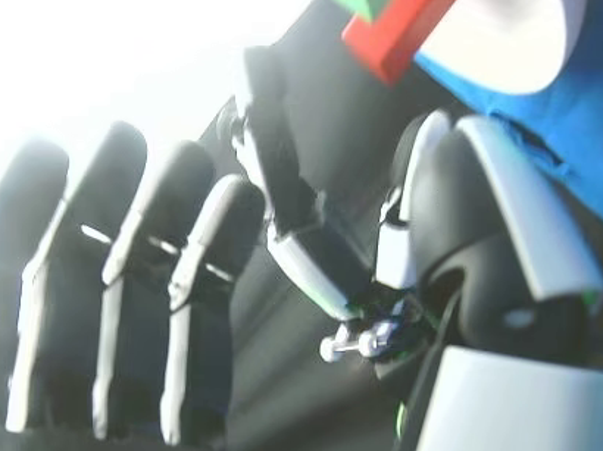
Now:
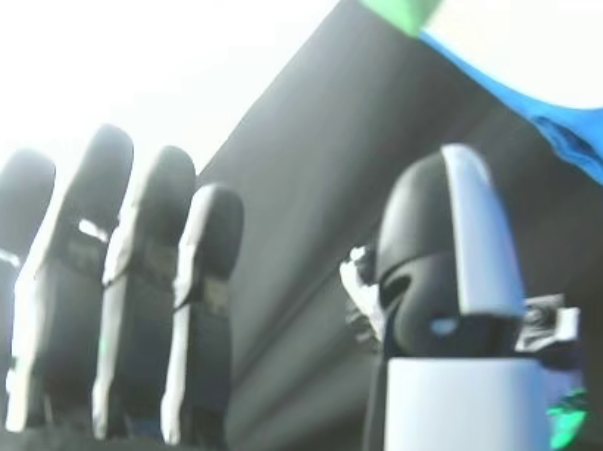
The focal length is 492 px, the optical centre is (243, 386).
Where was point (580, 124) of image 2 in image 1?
[529, 117]
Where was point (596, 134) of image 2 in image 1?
[543, 127]
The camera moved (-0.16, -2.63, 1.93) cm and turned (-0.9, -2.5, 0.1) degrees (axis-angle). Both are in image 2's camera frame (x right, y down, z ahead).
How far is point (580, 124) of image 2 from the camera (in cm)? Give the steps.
Match in image 1: (529, 117)
Lens distortion: too large to triangulate
Estimated depth ≈ 31.9 cm
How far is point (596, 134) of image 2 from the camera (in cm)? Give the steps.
Match in image 1: (543, 127)
Lens distortion: too large to triangulate
Estimated depth ≈ 31.5 cm
